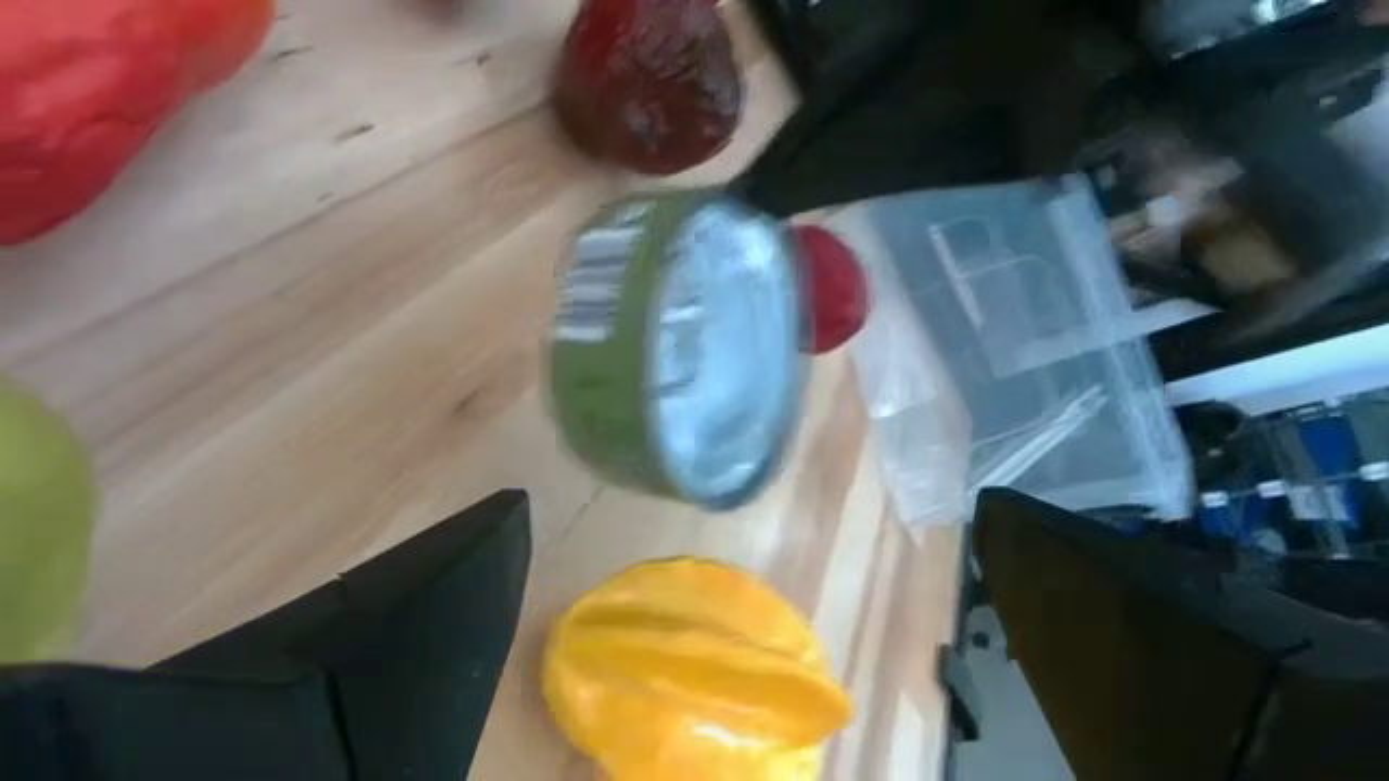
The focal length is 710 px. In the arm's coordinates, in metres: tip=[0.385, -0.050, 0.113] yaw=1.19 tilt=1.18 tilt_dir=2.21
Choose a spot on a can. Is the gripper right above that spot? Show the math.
Can: pixel (682, 313)
Going straight down, the gripper lands at: (366, 636)
Error right in the image ≈ 0.009 m
Error up in the image ≈ 0.059 m
Image right, in the arm's axes = (cos(yaw), sin(yaw)) = (cos(1.19), sin(1.19)) = (0.372, 0.928)
Image up, in the arm's axes = (-sin(yaw), cos(yaw)) = (-0.928, 0.372)
Move = error right × image right + error up × image up = 0.009 × (0.372, 0.928) + 0.059 × (-0.928, 0.372) = (-0.051, 0.030) m
Target = tip + move = (0.385, -0.050) + (-0.051, 0.030) = (0.334, -0.020) m
Distance to move = √((-0.051)² + 0.030²) = 0.059 m
Lined up (within 0.02 m)? 0.059 ≥ 0.02, so no
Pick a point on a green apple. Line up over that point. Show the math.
Green apple: pixel (46, 469)
Going straight down, the gripper lands at: (366, 636)
Error right in the image ≈ -0.077 m
Error up in the image ≈ -0.003 m
Image right, in the arm's axes = (cos(yaw), sin(yaw)) = (cos(1.19), sin(1.19)) = (0.372, 0.928)
Image up, in the arm's axes = (-sin(yaw), cos(yaw)) = (-0.928, 0.372)
Move = error right × image right + error up × image up = -0.077 × (0.372, 0.928) + (-0.003) × (-0.928, 0.372) = (-0.026, -0.073) m
Target = tip + move = (0.385, -0.050) + (-0.026, -0.073) = (0.359, -0.123) m
Distance to move = √((-0.026)² + (-0.073)²) = 0.077 m
Lined up to begin with (within 0.02 m)? 0.077 ≥ 0.02, so no
